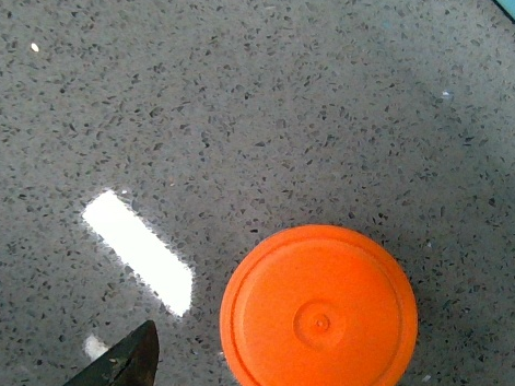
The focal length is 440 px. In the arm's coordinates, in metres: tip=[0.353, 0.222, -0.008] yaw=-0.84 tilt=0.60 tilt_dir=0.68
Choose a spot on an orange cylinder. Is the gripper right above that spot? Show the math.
Orange cylinder: at (319, 322)
Spot straight below the gripper: (326, 332)
Gap right in the image ≈ -0.002 m
Gap up in the image ≈ 0.003 m
Image right, in the arm's axes = (cos(yaw), sin(yaw)) = (cos(-0.84), sin(-0.84)) = (0.667, -0.745)
Image up, in the arm's axes = (-sin(yaw), cos(yaw)) = (0.745, 0.667)
Move = gap right * image right + gap up * image up = -0.002 * (0.667, -0.745) + 0.003 * (0.745, 0.667) = (0.001, 0.003) m
Goal = tip + move = (0.353, 0.222) + (0.001, 0.003) = (0.354, 0.225) m
Distance to move = sqrt(0.001^2 + 0.003^2) = 0.003 m
Lined up (within 0.02 m)? 0.003 < 0.02, so yes
